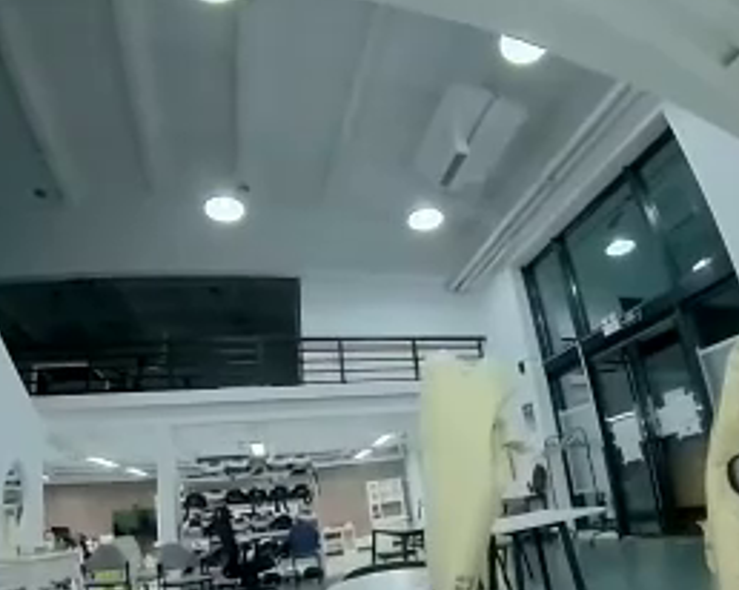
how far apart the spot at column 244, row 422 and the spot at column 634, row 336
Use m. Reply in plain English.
Straight-line distance, the spot at column 244, row 422 to the spot at column 634, row 336: 5.548 metres.
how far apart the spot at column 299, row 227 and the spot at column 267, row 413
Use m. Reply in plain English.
Straight-line distance, the spot at column 299, row 227 to the spot at column 267, row 413: 3.230 metres.
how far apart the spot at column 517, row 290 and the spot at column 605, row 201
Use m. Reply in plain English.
Straight-line distance, the spot at column 517, row 290 to the spot at column 605, row 201: 2.101 metres.
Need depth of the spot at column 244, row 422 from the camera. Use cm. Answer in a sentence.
In this image, the depth of the spot at column 244, row 422 is roughly 622.9 centimetres.
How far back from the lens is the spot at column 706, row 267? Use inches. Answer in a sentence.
The spot at column 706, row 267 has a depth from the camera of 150.1 inches.
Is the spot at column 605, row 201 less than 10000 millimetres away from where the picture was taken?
yep
